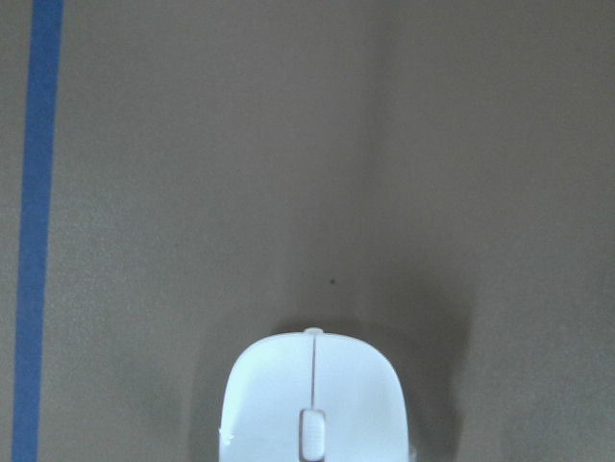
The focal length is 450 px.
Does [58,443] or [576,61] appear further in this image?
[58,443]

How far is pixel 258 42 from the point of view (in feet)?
0.49

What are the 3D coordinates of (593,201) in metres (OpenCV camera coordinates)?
(0.095, -0.010, 0.148)

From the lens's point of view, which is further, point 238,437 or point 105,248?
point 105,248

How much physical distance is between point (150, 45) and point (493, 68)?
0.11m

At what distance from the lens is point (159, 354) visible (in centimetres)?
17.2

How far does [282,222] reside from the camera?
0.16 meters

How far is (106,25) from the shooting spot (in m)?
0.15

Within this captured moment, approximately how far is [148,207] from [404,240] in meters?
0.09

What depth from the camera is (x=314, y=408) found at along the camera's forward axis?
0.471 ft

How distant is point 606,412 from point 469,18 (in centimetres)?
14.6

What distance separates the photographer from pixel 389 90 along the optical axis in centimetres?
14.7

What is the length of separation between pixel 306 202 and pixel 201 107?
4.9 cm

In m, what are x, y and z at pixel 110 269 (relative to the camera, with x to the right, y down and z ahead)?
(-0.074, 0.014, 0.168)

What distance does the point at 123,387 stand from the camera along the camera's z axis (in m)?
0.17

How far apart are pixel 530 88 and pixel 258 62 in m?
0.09

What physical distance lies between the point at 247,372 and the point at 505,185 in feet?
0.35

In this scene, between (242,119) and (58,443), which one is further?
(58,443)

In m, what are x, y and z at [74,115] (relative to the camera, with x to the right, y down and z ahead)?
(-0.083, -0.042, 0.159)

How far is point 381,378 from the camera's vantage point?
0.479ft

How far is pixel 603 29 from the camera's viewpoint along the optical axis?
13.8cm
